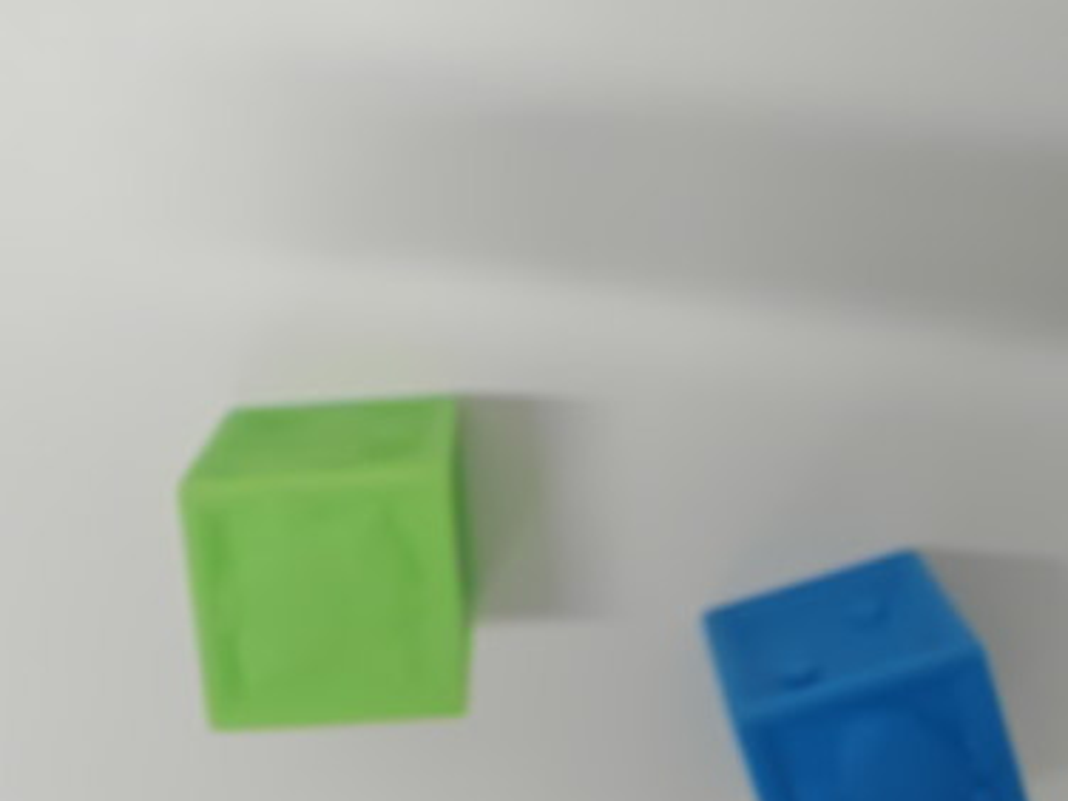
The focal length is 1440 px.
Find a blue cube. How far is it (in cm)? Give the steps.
Position in the image: (870, 734)
Edges: (748, 773), (998, 697)
Size in the image = √((998 - 748)² + (773 - 697)²) = 261 px
Real size ≈ 5.4 cm
Depth = focal length × real size / size in the image = 1440 × 5.4 / 261 = 29.8 cm
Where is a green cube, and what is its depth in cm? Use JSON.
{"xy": [330, 558], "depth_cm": 28.6}
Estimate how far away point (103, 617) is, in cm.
34.5
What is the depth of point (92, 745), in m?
0.35
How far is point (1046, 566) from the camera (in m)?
0.34
